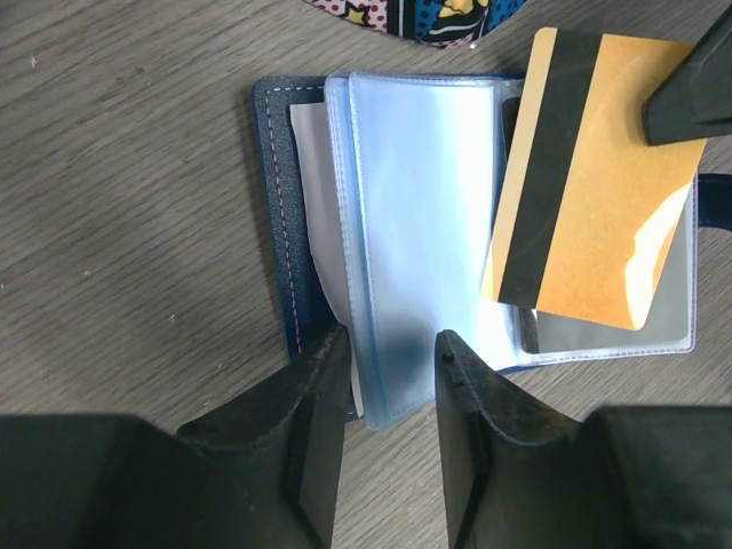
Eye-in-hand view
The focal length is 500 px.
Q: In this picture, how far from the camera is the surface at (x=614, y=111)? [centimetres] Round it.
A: 14cm
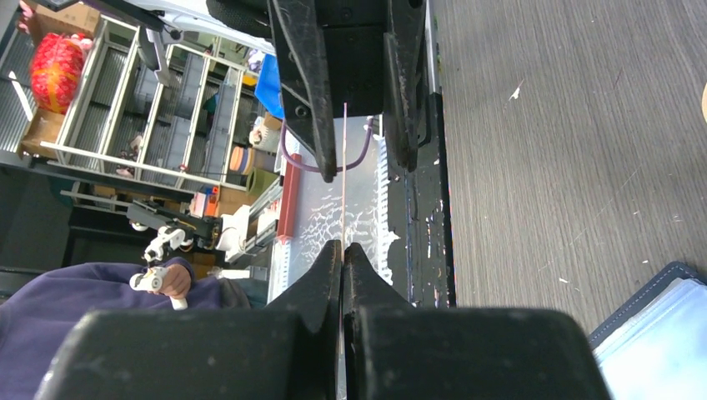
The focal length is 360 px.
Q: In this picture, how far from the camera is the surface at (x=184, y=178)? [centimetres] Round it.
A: 371cm
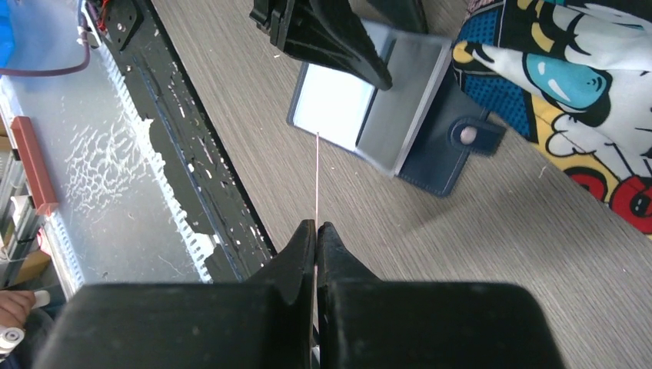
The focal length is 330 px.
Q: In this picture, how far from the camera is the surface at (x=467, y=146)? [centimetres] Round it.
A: 23cm
